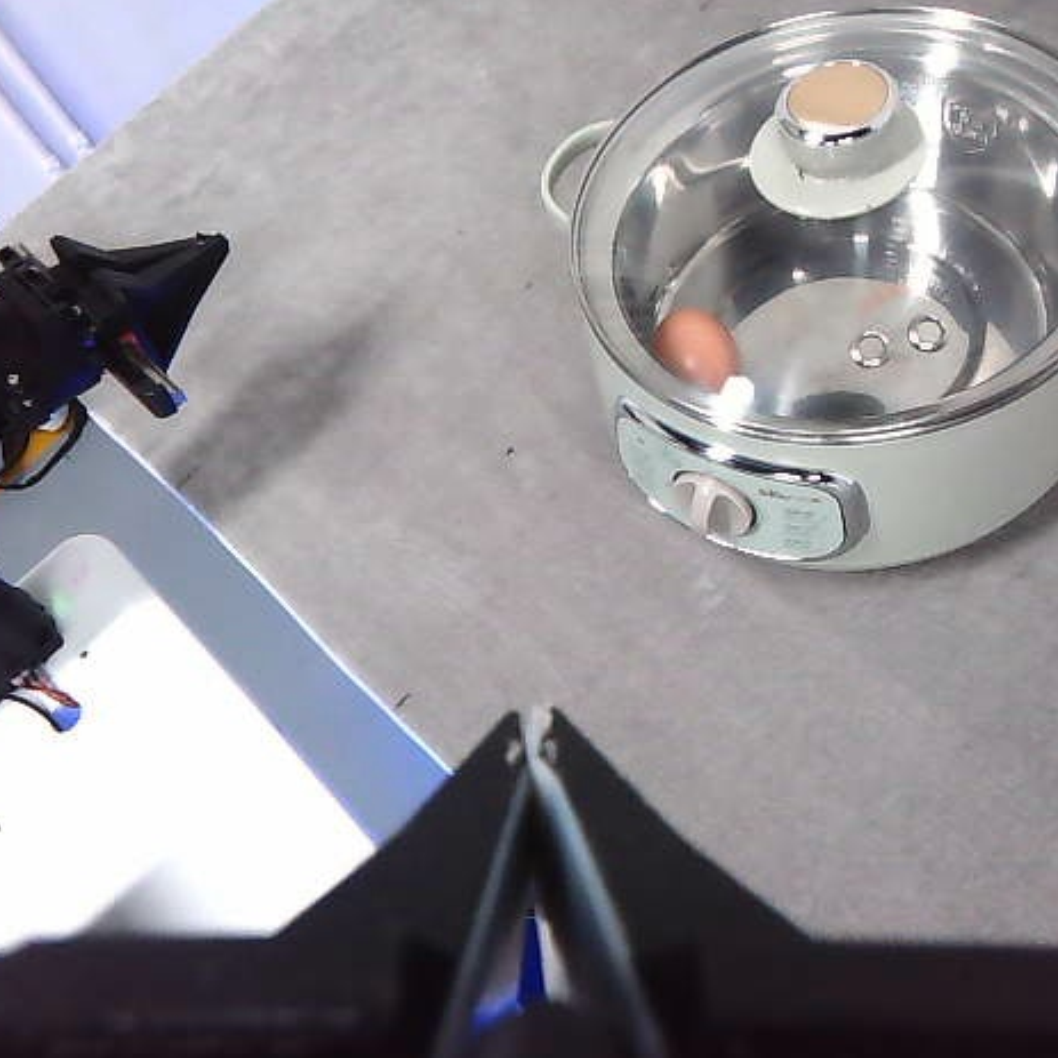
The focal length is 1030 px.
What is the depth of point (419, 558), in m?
0.585
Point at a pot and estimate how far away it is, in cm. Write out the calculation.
Position in the image: (974, 508)
Opposite edges: (724, 41), (1012, 519)
Size in the image = √((1012 - 724)² + (519 - 41)²) = 558 px
Actual size ≈ 26.3 cm
Depth = focal length · actual size / size in the image = 1030 · 26.3 / 558 = 48.5 cm
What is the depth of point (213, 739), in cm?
55.8
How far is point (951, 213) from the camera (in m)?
0.506
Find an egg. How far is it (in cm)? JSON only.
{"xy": [698, 341], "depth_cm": 52.8}
